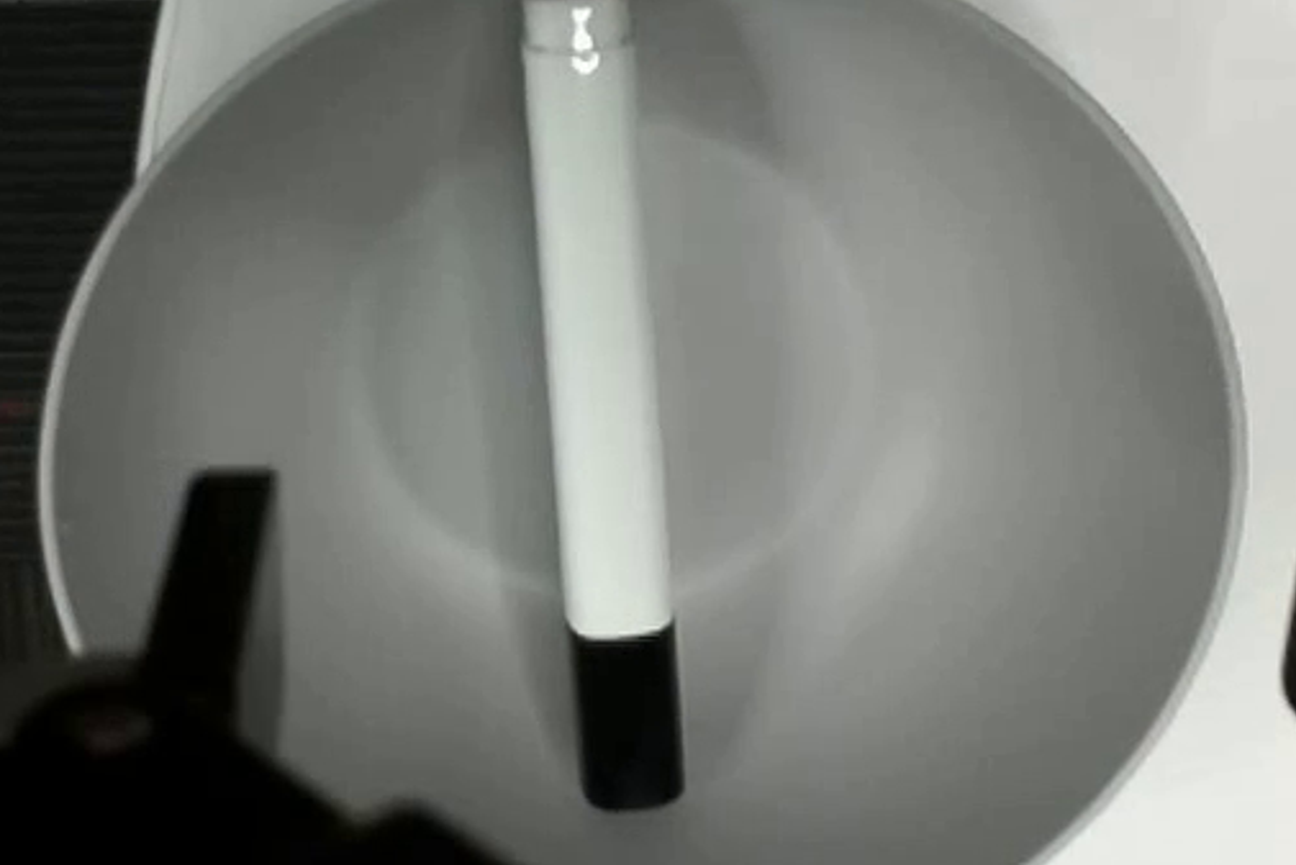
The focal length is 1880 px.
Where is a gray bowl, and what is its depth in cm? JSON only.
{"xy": [943, 347], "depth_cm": 32.2}
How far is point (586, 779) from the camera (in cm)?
33.4
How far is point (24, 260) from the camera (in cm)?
110.0
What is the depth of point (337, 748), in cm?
31.8
